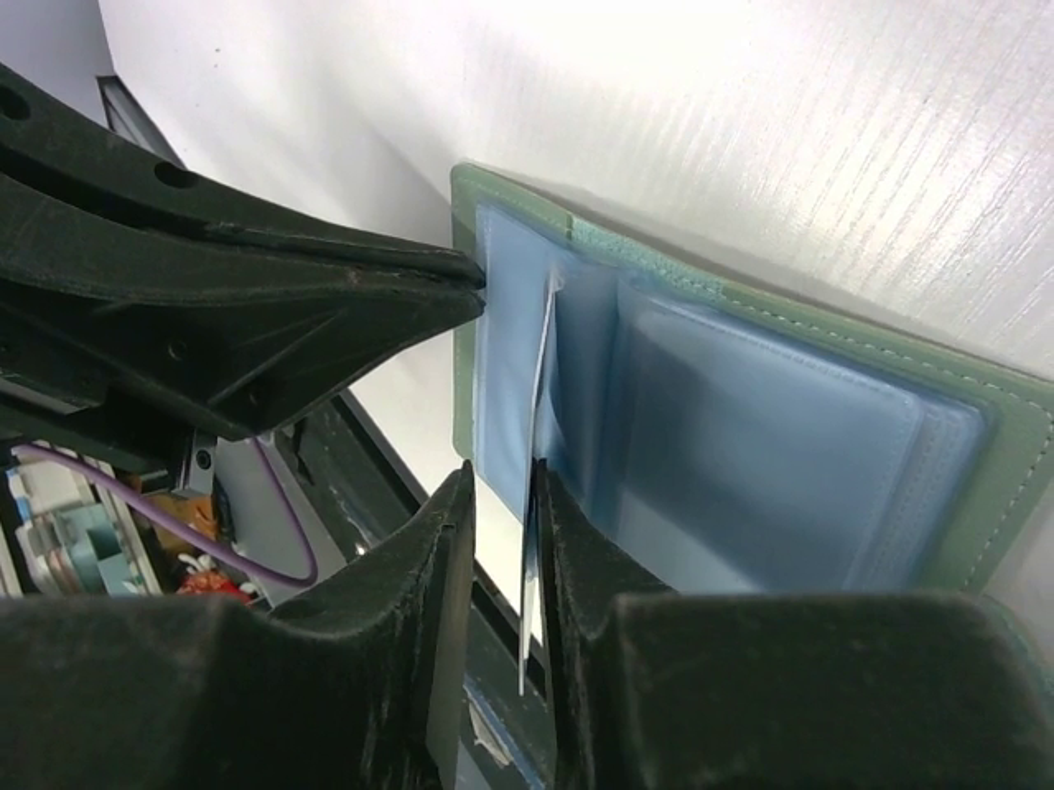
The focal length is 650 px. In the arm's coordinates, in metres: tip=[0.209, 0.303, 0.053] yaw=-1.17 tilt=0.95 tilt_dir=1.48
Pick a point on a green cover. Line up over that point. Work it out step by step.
Green cover: at (1012, 476)
Where the gripper would land: (583, 447)
Gap right in the image ≈ 0.083 m
Gap up in the image ≈ 0.029 m, ignoring height (the point only appears below the landing spot because of the viewpoint)
Image right, in the arm's axes = (cos(yaw), sin(yaw)) = (cos(-1.17), sin(-1.17)) = (0.390, -0.921)
Image up, in the arm's axes = (-sin(yaw), cos(yaw)) = (0.921, 0.390)
Move = gap right × image right + gap up × image up = 0.083 × (0.390, -0.921) + 0.029 × (0.921, 0.390) = (0.059, -0.065) m
New position = tip + move = (0.209, 0.303) + (0.059, -0.065) = (0.268, 0.238) m
Distance to move = √(0.059² + (-0.065)²) = 0.088 m
Lined up before moving (within 0.02 m)? 0.088 ≥ 0.02, so no
